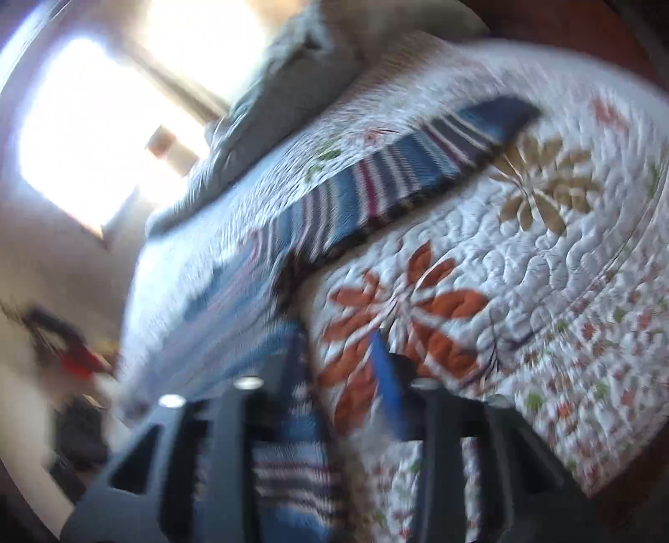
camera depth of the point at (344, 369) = 8 inches
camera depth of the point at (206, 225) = 31 inches
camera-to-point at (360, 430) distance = 7 inches
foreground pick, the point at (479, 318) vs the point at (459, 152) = The point at (479, 318)
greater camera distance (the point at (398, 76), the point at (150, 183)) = The point at (150, 183)
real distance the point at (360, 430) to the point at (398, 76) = 23 inches
